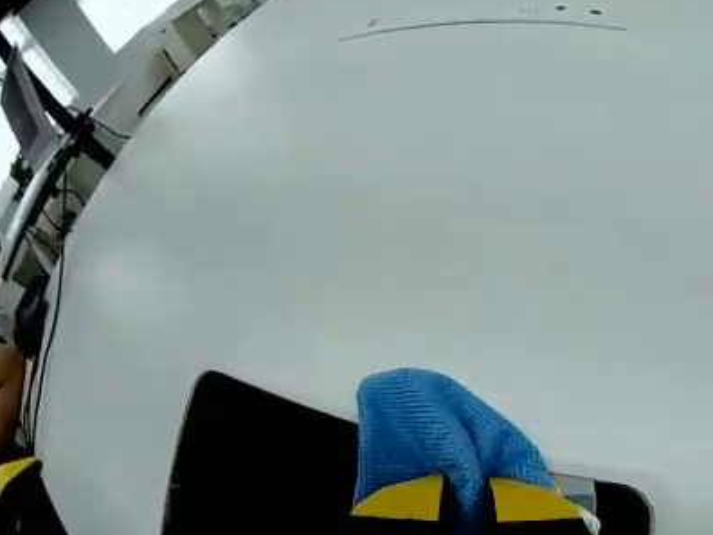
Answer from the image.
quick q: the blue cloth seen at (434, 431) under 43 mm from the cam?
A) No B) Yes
A
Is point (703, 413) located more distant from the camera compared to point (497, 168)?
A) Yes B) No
B
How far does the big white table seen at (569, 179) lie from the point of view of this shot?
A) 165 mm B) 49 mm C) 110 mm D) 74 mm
A
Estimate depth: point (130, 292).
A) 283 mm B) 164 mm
A
